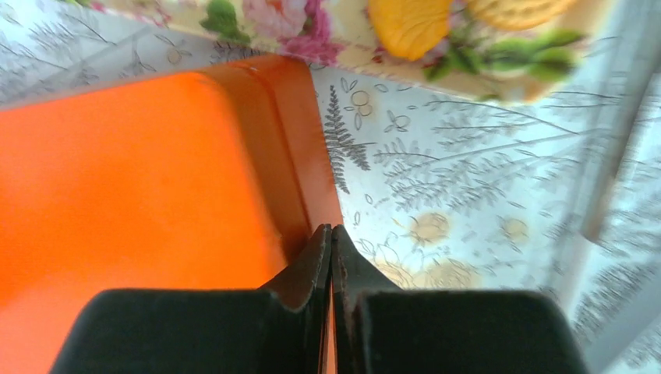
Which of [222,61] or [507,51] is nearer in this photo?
[507,51]

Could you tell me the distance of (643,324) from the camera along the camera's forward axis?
190mm

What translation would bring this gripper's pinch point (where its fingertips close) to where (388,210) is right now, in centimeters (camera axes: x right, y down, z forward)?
(3.3, -0.7, 4.7)

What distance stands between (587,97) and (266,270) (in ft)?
0.518

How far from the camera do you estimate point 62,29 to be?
191mm

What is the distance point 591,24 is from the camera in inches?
4.95

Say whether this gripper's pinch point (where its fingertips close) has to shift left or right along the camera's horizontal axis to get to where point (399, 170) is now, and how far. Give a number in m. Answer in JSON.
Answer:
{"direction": "right", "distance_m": 0.037}

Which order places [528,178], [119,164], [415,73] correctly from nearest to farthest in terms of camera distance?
[119,164]
[415,73]
[528,178]

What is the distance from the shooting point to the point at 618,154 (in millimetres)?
156

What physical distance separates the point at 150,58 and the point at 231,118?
4.67 inches

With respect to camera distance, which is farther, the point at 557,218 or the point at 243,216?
the point at 557,218

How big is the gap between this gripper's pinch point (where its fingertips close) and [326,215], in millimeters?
29

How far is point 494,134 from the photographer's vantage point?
0.541 ft

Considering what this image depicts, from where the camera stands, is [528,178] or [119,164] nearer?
[119,164]

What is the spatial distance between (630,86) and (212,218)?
18.2 cm

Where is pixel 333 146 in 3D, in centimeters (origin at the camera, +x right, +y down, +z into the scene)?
(0.0, -2.5, 18.7)

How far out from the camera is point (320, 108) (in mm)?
179

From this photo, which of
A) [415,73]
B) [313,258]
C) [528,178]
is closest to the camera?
[313,258]

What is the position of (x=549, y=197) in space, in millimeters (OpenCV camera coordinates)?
(111, 3, 172)

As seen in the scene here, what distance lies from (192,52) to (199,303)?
7.13 inches

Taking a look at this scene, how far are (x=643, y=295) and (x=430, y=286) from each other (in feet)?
0.369

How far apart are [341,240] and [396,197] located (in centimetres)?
8.1

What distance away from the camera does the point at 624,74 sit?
0.467 ft

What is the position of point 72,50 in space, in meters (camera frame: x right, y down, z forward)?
(-0.153, -0.082, 0.195)

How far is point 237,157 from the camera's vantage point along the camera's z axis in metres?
0.110

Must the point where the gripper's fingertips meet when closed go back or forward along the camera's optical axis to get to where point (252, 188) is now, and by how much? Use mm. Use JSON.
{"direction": "back", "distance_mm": 35}

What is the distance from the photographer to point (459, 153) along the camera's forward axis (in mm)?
173
